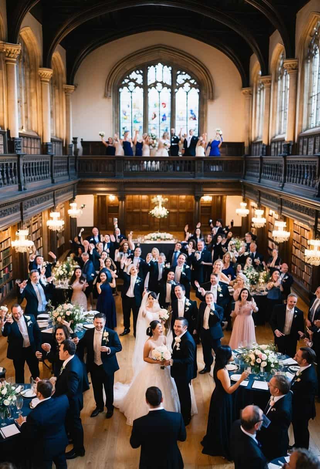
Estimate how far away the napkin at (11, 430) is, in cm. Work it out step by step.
Endpoints: (0, 434), (19, 428)
Actual size ≈ 24.7 cm
Size in pixels = √((19 - 0)² + (434 - 428)²) = 20 px
Focal length ≈ 480 px
Distance from the camera = focal length · actual size / size in pixels = 480 · 24.7 / 20 = 592.8 cm
